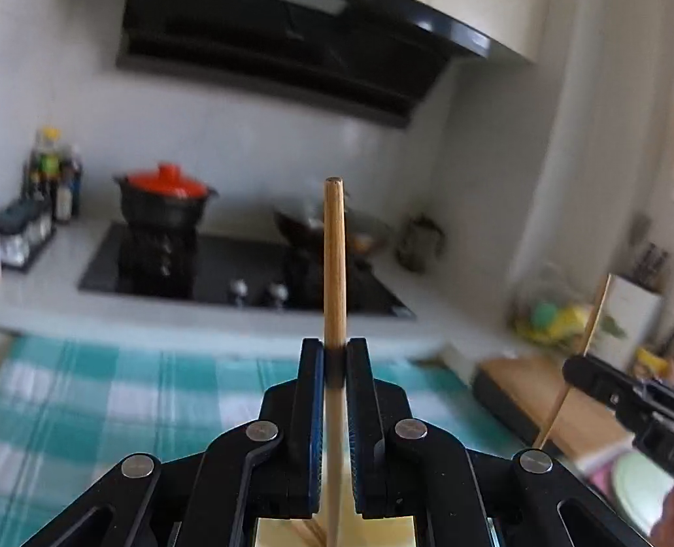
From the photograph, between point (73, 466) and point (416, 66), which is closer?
point (73, 466)

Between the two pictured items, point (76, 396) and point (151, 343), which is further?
point (151, 343)

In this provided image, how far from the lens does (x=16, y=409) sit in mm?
420

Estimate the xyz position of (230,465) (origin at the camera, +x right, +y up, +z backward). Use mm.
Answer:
(-19, -35, -66)

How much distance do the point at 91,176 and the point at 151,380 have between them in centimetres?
73.7

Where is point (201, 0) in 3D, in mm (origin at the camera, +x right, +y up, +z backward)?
(-324, 649, -766)

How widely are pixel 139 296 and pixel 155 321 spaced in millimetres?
93

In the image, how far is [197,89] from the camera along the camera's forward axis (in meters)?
1.030

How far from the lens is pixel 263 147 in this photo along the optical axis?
116.9cm

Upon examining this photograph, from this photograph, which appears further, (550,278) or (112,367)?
(550,278)

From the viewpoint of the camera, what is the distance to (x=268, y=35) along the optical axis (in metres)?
0.885

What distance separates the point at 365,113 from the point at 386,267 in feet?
1.616

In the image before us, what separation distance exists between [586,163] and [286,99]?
0.918 m

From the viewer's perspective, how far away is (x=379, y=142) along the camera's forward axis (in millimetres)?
1290

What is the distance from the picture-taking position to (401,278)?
1245 mm

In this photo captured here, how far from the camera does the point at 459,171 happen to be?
1253mm

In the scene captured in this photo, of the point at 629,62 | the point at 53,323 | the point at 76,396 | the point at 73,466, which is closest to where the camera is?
the point at 73,466

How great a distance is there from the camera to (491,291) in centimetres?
108.5

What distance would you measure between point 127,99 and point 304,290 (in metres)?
0.746

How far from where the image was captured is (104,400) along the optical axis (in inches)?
20.44

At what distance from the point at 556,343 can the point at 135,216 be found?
1079mm

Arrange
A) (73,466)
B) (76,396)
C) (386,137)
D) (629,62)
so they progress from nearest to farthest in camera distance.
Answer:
(73,466) → (76,396) → (629,62) → (386,137)

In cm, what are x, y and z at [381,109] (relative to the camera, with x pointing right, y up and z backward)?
(13.6, 49.2, -114.1)
